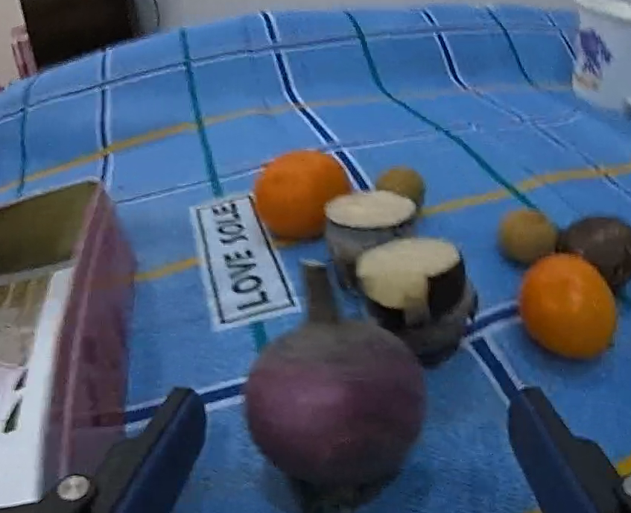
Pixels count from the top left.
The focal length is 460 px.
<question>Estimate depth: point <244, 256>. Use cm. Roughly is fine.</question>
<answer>Approximately 21 cm.</answer>
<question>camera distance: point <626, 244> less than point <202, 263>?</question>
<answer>Yep.</answer>
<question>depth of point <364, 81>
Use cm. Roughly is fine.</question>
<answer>Approximately 38 cm.</answer>
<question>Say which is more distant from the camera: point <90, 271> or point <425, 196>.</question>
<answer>Point <425, 196>.</answer>
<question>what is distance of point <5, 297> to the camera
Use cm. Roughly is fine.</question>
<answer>Approximately 21 cm.</answer>
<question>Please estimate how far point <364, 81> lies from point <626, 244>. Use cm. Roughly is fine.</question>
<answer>Approximately 27 cm.</answer>
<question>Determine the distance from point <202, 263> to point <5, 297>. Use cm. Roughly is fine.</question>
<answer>Approximately 12 cm.</answer>
